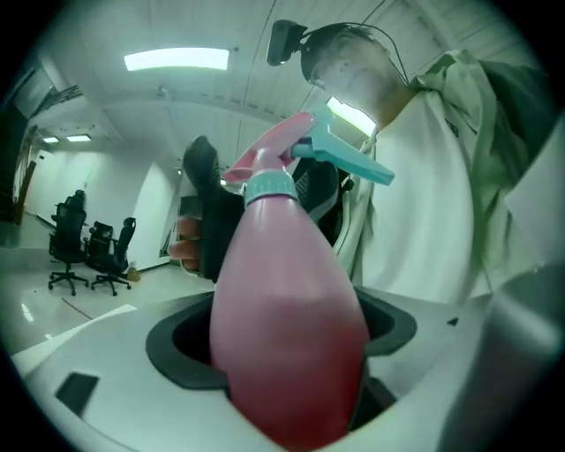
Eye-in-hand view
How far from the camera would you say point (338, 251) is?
23.6 cm.
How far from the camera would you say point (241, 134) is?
193.1 cm.
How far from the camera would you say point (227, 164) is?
288.6 cm.
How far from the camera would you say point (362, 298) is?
8.0 cm.
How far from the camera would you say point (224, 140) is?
208.5 cm.
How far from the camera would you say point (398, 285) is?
13.5 cm.
